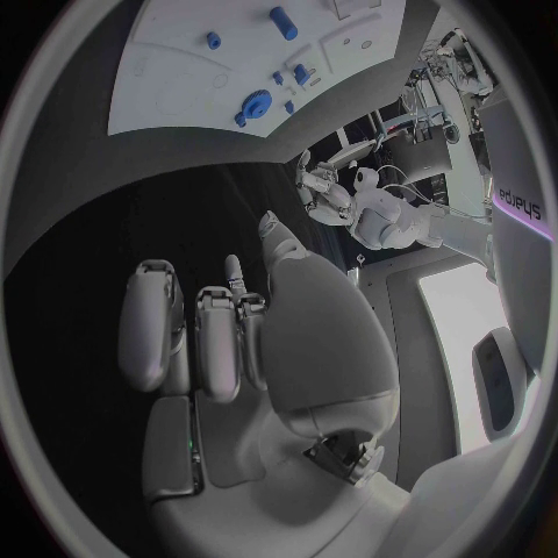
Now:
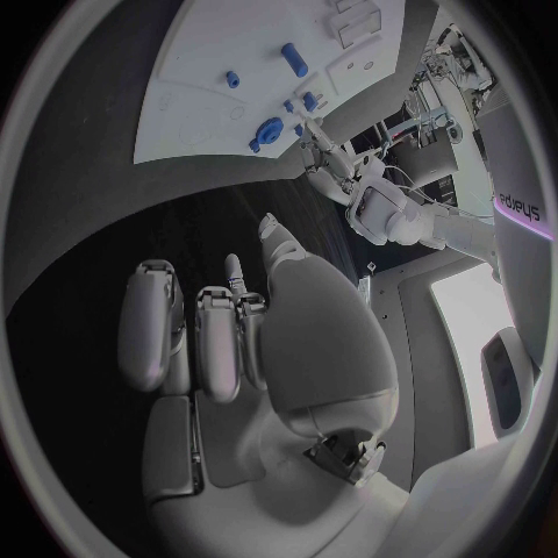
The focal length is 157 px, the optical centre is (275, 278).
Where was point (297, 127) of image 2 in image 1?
[287, 104]
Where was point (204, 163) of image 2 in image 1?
[185, 136]
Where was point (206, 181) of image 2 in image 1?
[188, 158]
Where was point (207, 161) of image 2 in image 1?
[189, 134]
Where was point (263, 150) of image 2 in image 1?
[249, 125]
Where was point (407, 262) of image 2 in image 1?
[397, 256]
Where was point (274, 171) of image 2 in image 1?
[263, 152]
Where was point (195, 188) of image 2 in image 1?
[177, 165]
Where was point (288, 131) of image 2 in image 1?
[278, 108]
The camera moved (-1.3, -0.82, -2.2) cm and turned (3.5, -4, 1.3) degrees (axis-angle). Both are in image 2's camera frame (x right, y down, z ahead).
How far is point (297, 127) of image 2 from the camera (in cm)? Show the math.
Match in image 1: (287, 104)
Lens distortion: too large to triangulate
Depth ≈ 30.8 cm
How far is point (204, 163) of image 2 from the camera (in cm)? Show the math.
Match in image 1: (185, 136)
Lens distortion: too large to triangulate
Depth ≈ 26.0 cm
